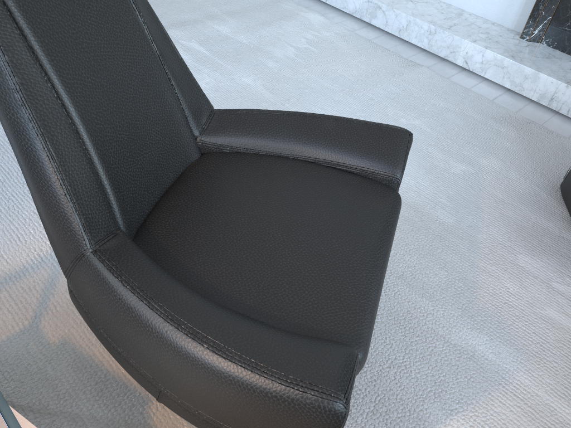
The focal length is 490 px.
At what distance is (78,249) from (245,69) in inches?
63.1

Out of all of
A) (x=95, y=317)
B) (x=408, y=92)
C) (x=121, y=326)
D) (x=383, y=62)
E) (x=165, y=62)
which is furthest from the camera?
(x=383, y=62)

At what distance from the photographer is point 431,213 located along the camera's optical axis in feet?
5.65

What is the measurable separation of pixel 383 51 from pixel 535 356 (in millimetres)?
1812

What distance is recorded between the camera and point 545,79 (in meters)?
2.33

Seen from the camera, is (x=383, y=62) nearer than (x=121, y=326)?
No

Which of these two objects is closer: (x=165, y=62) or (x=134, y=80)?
(x=134, y=80)

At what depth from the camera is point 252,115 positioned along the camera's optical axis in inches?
50.8

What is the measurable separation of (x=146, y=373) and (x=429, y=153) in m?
1.47

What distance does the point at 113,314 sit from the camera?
869 mm

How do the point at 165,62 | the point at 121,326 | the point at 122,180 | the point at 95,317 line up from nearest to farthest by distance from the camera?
the point at 121,326 → the point at 95,317 → the point at 122,180 → the point at 165,62

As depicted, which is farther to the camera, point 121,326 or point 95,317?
point 95,317

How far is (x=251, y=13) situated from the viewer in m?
2.84

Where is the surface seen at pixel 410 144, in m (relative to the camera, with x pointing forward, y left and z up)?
(1.27, -0.32, 0.13)

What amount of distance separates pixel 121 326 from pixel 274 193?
46 cm

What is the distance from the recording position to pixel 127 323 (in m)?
0.85

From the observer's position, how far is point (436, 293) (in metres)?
1.45

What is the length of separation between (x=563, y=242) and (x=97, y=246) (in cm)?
152

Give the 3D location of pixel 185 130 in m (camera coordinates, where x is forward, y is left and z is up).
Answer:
(1.20, 0.24, 0.15)

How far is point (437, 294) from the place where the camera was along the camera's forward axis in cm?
145

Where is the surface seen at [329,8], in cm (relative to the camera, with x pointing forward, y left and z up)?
(306, -27, 115)

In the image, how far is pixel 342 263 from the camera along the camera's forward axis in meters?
1.02

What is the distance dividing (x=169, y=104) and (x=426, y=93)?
1575 mm
